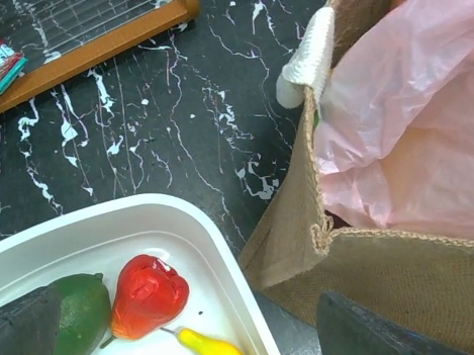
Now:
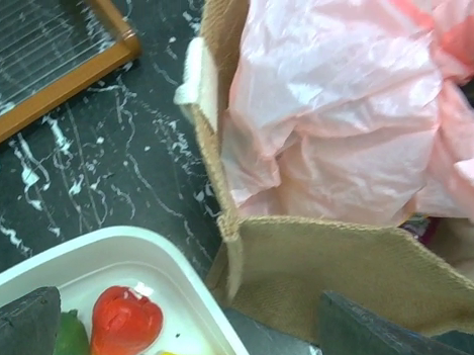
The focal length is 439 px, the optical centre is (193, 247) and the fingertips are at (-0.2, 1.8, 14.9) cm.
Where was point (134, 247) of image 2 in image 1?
[169, 217]
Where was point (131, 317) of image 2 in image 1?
[158, 288]
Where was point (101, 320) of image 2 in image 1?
[127, 287]
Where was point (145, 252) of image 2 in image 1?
[179, 223]
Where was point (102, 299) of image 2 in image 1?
[130, 267]
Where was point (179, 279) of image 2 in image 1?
[211, 256]
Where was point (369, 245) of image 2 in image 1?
[458, 256]
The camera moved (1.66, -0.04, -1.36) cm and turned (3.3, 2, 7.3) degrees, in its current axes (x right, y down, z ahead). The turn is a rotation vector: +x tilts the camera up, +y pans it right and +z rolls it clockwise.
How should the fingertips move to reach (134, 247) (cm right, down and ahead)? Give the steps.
Match in image 1: (169, 217)
Lens distortion: small
Corrected for the turn = (169, 217) rotated by (-3.3, -2, -7.3) degrees = (152, 246)
Parallax in x = 152 − 134 = 18 px
Pixels from centre = 152 − 193 = -41 px
Depth = (focal length × move right − pixels from centre × move ahead) / parallax = (439 × 1.66 − (-41) × (-1.36)) / 18 = (728.74 − 55.76) / 18 = 672.98 / 18 = 37.4 cm
Right of the camera = (x − centre x) × depth / focal length = (134 − 193) × 37.4 / 439 = -5.0 cm
Down from the camera = (y − centre y) × depth / focal length = (247 − 247) × 37.4 / 439 = 0.0 cm
Offset = (right, down, depth) − fingertips = (-5.0, 0.0, 37.4) − (-0.2, 1.8, 14.9) = (-4.8, -1.8, 22.5) cm
Between the fingers? no
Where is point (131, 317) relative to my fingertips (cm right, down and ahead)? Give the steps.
Match in image 1: (158, 288)
Lens distortion: small
Corrected for the turn = (158, 288) rotated by (-3.3, -2, -7.3) degrees = (149, 319)
Parallax in x = 149 − 131 = 18 px
Pixels from centre = 149 − 193 = -44 px
Depth = (focal length × move right − pixels from centre × move ahead) / parallax = (439 × 1.66 − (-44) × (-1.36)) / 18 = (728.74 − 59.84) / 18 = 668.9 / 18 = 37.2 cm
Right of the camera = (x − centre x) × depth / focal length = (131 − 193) × 37.2 / 439 = -5.3 cm
Down from the camera = (y − centre y) × depth / focal length = (317 − 247) × 37.2 / 439 = 5.9 cm
Offset = (right, down, depth) − fingertips = (-5.3, 5.9, 37.2) − (-0.2, 1.8, 14.9) = (-5.1, 4.1, 22.3) cm
Between the fingers? no
